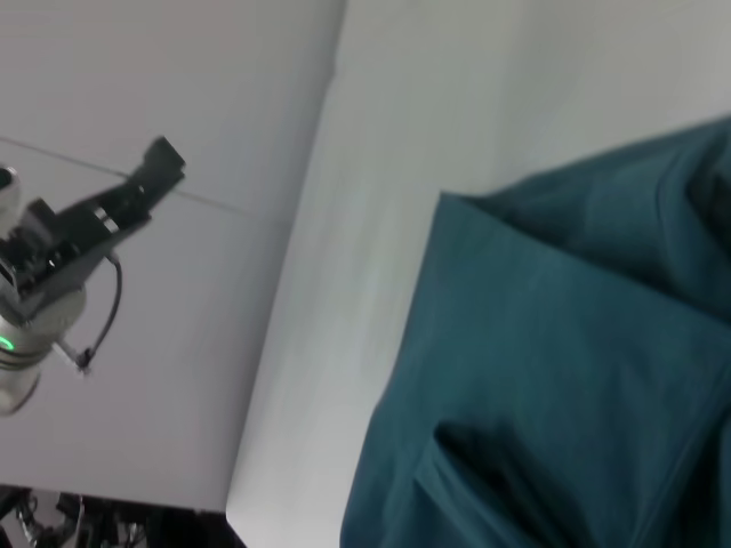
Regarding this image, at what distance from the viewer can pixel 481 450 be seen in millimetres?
330

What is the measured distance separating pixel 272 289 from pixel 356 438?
1.496 ft

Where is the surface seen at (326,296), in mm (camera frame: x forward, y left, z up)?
(729, 49, -20)

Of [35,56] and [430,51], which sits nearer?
[430,51]

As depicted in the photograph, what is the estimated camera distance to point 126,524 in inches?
70.83

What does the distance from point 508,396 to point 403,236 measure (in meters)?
0.28

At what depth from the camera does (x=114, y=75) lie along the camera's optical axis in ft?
2.94

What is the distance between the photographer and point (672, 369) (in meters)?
0.25

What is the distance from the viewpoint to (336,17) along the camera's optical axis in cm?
99.8

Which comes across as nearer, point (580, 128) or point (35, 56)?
point (580, 128)

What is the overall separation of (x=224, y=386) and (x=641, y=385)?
0.74 metres

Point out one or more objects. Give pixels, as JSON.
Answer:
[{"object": "small green light", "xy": [6, 344]}]

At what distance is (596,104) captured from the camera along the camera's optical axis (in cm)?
38.6

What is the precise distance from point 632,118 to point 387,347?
0.875 ft

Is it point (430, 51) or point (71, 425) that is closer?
point (430, 51)

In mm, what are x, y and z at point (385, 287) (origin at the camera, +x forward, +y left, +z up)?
(585, -11, -8)

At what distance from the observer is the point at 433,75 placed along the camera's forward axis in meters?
0.61

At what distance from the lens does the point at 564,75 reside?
1.388 feet
